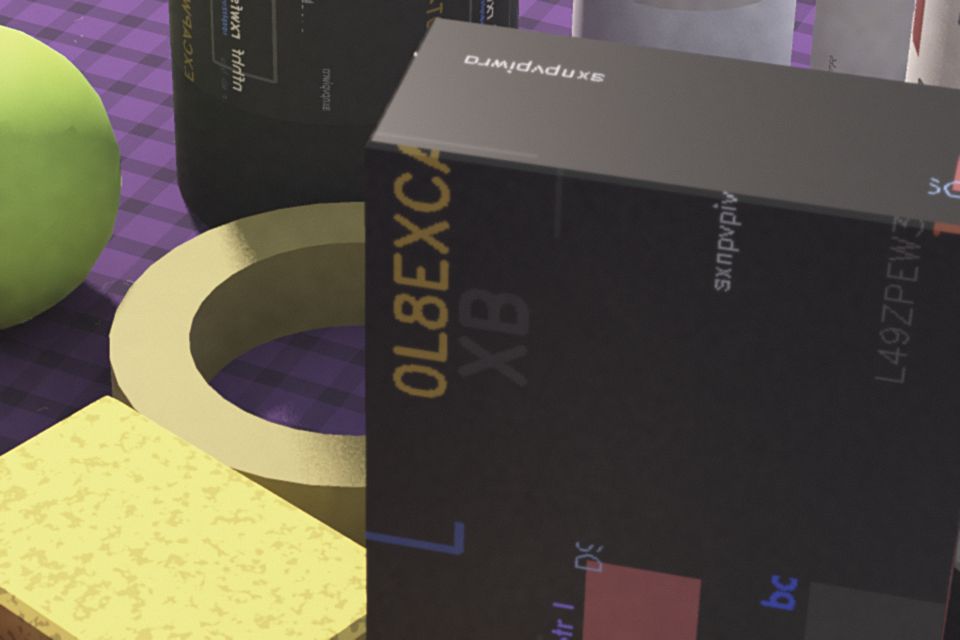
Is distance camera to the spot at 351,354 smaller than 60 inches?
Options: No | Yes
Yes

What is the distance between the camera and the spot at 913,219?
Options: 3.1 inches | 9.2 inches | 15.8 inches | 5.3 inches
15.8 inches

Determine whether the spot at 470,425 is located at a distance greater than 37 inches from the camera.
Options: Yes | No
No

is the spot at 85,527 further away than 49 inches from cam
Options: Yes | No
No

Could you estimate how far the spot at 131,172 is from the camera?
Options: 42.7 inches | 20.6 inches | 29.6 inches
29.6 inches

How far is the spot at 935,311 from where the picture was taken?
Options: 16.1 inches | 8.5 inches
16.1 inches

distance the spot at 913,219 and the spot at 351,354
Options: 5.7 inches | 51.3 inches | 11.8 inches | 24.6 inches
11.8 inches

